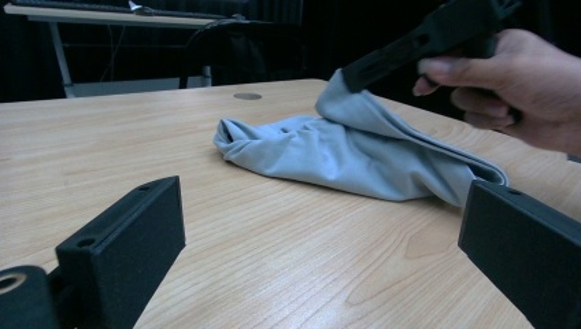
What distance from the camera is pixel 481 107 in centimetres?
23.8

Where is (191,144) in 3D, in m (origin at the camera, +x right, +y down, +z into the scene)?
(-0.107, -0.022, 0.321)

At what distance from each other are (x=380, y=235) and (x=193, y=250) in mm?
125

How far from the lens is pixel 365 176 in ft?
0.823

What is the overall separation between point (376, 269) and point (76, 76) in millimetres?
1616

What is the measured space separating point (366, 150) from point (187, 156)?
0.172 m

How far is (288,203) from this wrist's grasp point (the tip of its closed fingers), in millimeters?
123

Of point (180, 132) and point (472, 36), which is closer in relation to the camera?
point (472, 36)

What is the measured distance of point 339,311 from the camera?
15.1cm

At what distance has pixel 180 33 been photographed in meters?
1.516

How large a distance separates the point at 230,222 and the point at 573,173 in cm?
38.0

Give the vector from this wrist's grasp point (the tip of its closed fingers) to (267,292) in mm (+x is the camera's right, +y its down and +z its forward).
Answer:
(-22, 61, 45)

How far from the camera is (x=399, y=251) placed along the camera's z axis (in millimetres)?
195

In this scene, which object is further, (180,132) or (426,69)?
(180,132)

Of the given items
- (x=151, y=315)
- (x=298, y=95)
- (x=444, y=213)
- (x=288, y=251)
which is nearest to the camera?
(x=151, y=315)

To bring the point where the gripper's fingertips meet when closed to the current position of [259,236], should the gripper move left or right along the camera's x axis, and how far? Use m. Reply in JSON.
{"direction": "left", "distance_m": 0.030}

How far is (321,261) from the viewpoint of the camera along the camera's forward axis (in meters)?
0.182

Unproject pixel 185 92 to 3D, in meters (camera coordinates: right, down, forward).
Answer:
(-0.181, -0.125, 0.512)

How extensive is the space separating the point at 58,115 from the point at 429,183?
0.426 meters

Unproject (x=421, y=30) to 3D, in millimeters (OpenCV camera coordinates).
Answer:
(96, -98, 217)

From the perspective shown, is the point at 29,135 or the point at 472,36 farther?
the point at 29,135

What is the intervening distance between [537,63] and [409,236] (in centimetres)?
14.8

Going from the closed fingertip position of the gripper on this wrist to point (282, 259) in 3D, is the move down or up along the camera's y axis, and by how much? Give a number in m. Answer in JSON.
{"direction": "down", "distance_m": 0.050}

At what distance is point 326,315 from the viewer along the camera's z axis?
0.486 feet

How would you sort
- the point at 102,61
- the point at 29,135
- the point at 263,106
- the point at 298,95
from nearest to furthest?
the point at 29,135 → the point at 263,106 → the point at 298,95 → the point at 102,61

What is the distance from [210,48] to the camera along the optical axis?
0.853 meters

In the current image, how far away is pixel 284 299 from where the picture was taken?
155 millimetres
